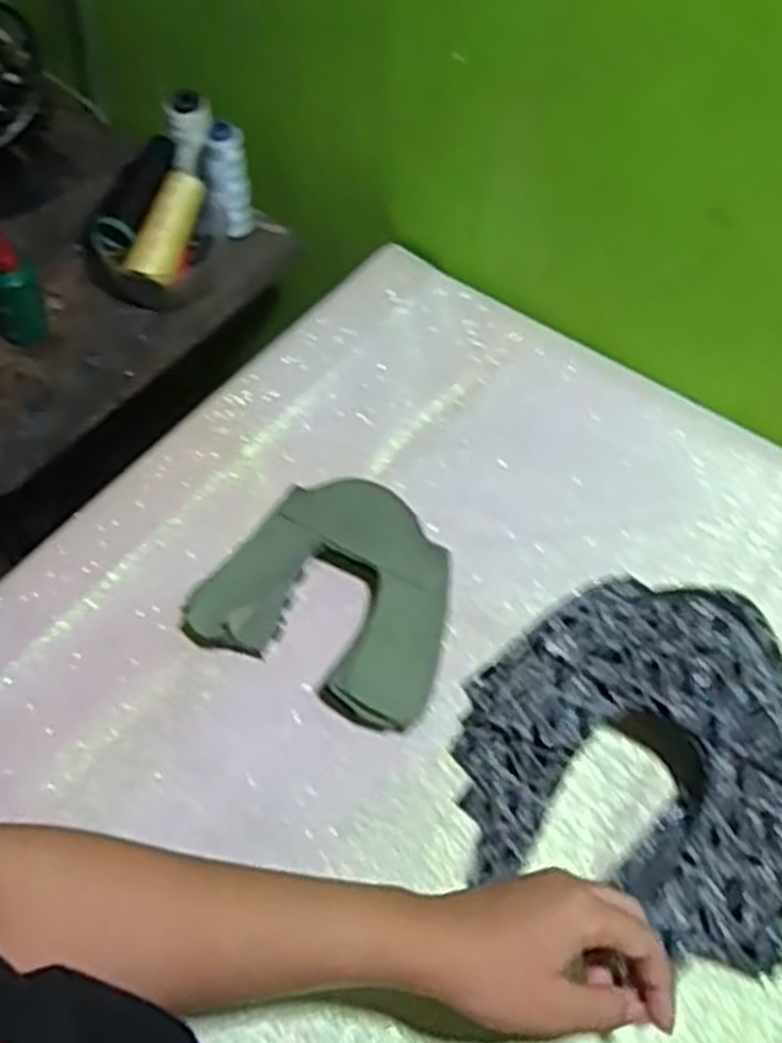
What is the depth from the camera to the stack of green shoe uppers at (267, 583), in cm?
64.7
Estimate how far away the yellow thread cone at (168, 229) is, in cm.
85.4
